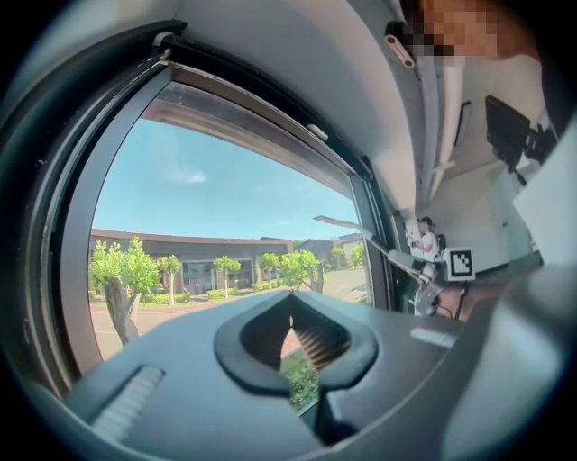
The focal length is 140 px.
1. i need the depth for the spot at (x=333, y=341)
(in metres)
0.063 m
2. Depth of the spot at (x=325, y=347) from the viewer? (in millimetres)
68 mm
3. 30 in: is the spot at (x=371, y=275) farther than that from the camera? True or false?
false
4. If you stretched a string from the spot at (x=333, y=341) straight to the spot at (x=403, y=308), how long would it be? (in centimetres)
69.5 cm
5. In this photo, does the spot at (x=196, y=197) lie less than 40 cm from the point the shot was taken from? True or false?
true
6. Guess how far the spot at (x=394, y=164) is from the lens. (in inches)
25.3 in
